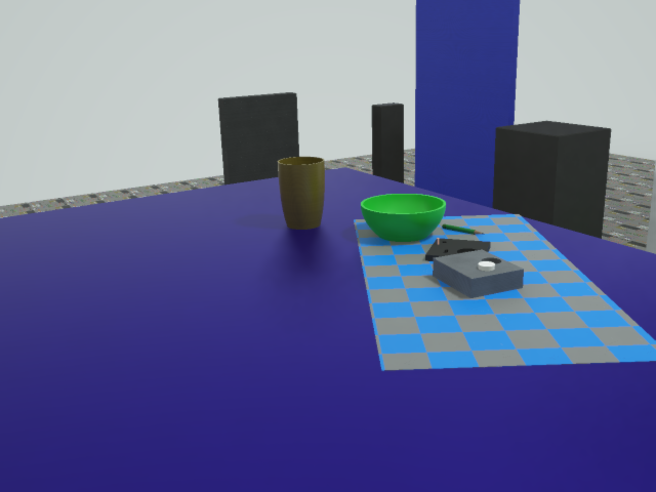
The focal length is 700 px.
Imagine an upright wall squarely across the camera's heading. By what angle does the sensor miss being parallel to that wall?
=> 17°
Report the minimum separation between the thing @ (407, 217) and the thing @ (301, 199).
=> 3.6 inches
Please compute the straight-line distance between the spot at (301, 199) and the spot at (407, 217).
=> 9.2 inches
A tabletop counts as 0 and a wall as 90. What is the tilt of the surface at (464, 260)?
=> 0°
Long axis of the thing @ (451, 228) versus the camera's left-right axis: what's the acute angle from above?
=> 42°
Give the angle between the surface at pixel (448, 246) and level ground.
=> 2°
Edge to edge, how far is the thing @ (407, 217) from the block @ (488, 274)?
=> 5.9 inches
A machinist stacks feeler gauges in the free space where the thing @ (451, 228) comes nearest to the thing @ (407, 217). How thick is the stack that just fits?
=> 1.0 inches
